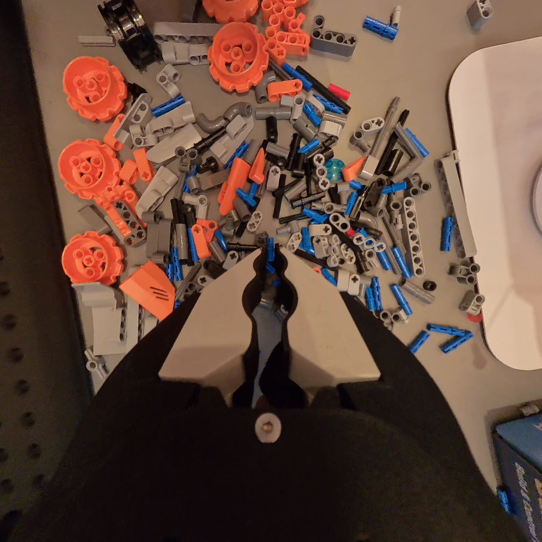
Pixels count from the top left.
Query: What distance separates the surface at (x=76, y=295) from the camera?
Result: 166 millimetres
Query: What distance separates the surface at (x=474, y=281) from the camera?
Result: 158 millimetres
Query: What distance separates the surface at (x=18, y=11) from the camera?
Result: 156 millimetres
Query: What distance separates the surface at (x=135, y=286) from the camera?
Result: 146 millimetres
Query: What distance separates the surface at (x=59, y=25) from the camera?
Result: 158 millimetres
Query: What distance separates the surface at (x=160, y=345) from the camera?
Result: 72 millimetres
